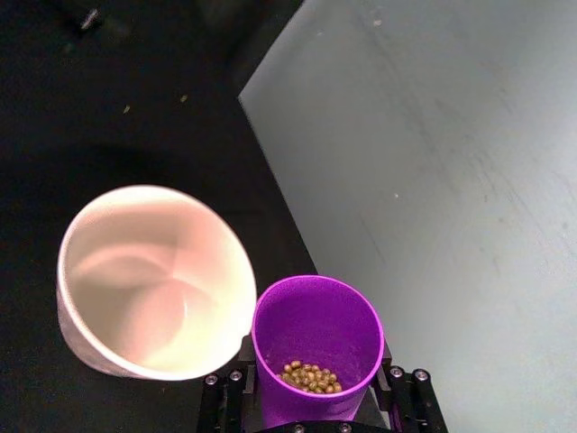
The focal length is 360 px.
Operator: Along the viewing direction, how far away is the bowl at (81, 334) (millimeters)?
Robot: About 180 mm from the camera.
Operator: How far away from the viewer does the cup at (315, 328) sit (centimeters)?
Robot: Close to 16.8 cm.
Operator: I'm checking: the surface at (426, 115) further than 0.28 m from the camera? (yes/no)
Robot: yes
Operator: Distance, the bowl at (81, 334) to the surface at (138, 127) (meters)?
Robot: Roughly 0.257 m.
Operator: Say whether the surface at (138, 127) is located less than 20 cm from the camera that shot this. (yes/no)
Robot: no
